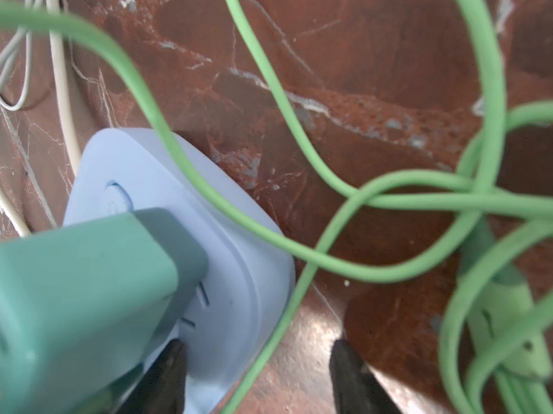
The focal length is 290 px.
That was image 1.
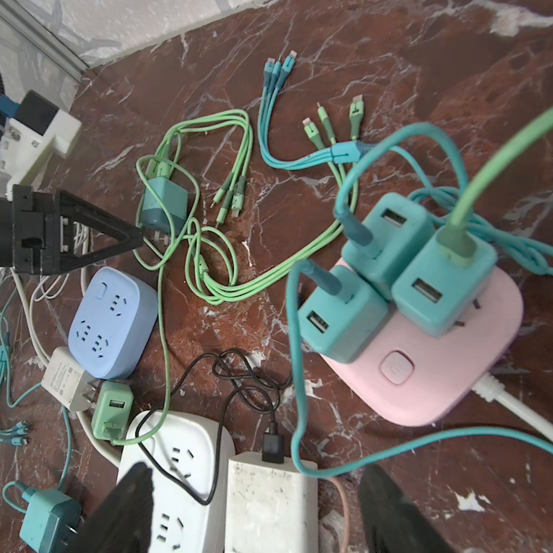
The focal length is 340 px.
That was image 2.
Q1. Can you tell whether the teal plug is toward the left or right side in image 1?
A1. left

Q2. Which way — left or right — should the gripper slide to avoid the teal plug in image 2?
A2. left

